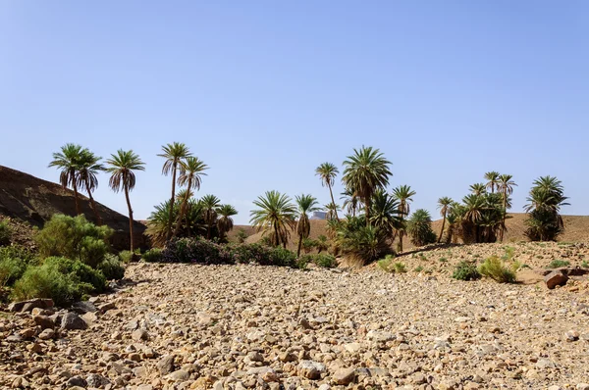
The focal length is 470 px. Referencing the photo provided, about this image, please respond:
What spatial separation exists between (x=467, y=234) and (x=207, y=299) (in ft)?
130

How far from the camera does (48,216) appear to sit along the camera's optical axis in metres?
41.2

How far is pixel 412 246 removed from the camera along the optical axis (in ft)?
199

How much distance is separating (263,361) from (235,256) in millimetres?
19582

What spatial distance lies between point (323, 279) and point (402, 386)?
12108 mm

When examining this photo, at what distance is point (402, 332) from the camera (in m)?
8.41

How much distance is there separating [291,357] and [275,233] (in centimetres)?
3121

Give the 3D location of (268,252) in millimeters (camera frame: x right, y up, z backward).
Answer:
(-1477, -3261, -26781)

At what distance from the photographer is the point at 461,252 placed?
92.5 feet

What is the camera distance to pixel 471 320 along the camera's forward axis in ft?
31.2

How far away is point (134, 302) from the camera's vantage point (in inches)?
464

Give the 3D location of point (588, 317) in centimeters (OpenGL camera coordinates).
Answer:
(590, -247, -947)

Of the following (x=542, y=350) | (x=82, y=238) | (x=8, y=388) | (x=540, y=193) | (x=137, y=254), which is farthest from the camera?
(x=540, y=193)

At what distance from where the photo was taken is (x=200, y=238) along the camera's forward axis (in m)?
28.0

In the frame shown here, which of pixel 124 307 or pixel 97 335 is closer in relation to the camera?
pixel 97 335

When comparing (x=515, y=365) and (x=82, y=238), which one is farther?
(x=82, y=238)

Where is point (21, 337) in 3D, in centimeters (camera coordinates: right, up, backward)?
(-434, -227, -748)

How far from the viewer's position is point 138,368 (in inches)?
256

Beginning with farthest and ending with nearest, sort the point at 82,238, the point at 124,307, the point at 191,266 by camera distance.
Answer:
the point at 191,266 → the point at 82,238 → the point at 124,307

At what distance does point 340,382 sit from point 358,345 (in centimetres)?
161

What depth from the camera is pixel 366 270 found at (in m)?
27.3

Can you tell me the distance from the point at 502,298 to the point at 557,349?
5.86 metres

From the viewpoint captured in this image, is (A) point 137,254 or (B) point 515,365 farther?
(A) point 137,254
